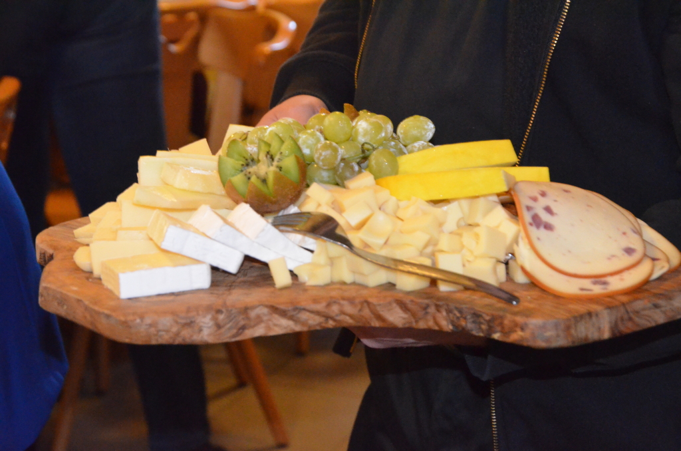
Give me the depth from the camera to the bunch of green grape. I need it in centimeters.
54.3 cm from the camera.
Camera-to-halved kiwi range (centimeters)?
Around 50.5 cm.
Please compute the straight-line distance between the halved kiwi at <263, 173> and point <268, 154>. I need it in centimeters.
Roughly 1.9 cm.
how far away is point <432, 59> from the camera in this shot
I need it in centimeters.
About 60.9 cm from the camera.
